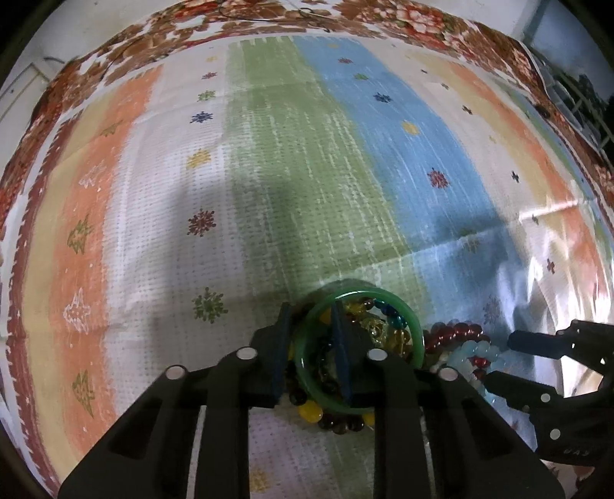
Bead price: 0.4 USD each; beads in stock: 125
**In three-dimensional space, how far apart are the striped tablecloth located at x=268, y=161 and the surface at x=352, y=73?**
7.7 inches

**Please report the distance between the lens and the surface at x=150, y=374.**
4.3 inches

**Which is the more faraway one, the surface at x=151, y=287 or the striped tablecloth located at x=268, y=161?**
the striped tablecloth located at x=268, y=161

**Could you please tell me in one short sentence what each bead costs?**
Each bead costs 0.4 USD.

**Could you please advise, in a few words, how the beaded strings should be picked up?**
Gently, without pulling the strings.

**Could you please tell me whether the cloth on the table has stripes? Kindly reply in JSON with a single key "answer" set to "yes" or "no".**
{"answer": "yes"}

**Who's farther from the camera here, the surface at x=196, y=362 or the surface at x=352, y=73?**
the surface at x=352, y=73

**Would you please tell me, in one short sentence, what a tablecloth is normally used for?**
It is normally used to cover and protect a table.

